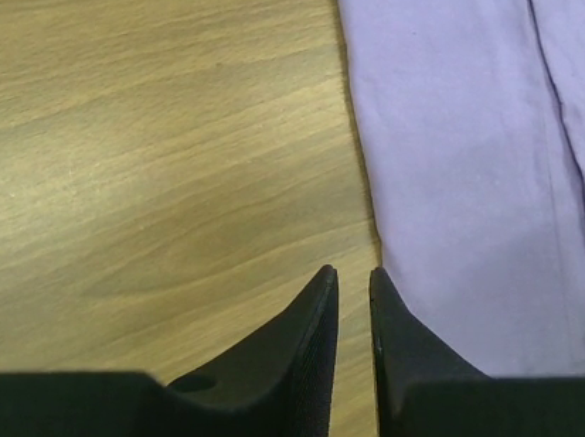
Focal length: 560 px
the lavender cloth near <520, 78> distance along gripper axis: 18.2 cm
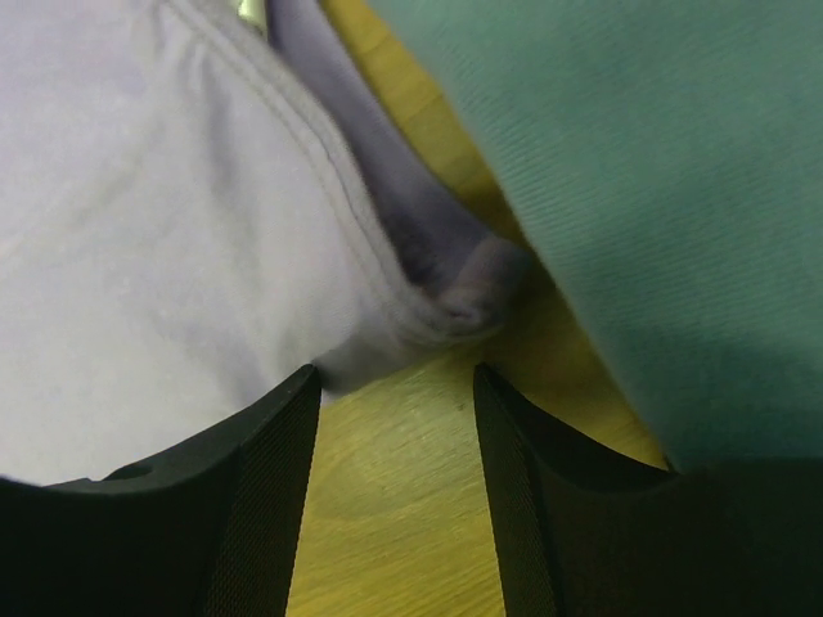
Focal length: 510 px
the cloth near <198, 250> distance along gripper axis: 3.8 cm
